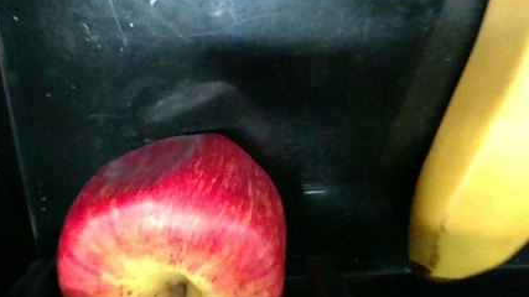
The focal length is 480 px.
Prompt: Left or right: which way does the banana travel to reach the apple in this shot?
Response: left

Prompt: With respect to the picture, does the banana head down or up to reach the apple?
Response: down

